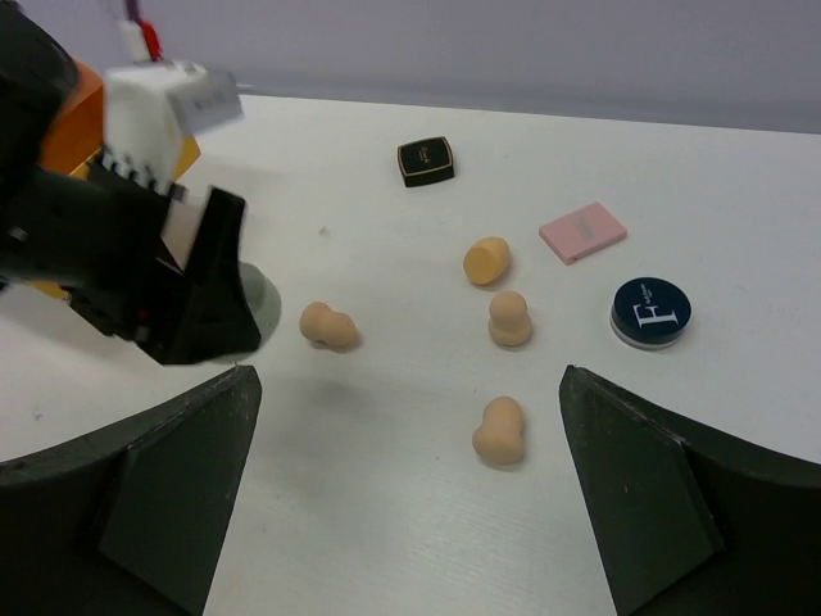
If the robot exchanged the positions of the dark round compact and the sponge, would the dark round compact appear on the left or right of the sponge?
left

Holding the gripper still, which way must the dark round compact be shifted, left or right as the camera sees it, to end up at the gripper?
left

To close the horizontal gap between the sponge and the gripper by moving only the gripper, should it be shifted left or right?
right

